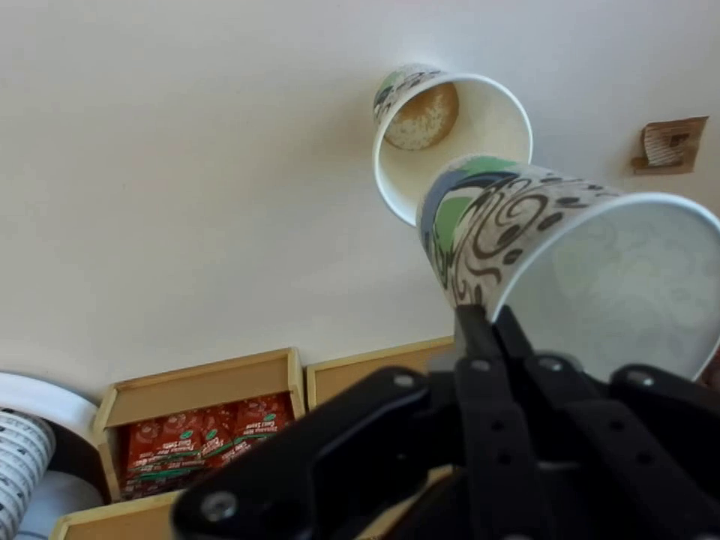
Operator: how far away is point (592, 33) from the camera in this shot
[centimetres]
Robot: approximately 37.9 cm
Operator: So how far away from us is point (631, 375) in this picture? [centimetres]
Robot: approximately 11.8 cm
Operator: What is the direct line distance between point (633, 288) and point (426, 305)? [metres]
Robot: approximately 0.304 m
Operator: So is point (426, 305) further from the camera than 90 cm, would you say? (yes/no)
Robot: no
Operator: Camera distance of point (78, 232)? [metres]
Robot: approximately 0.421 m
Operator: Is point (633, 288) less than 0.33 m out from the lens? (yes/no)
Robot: yes
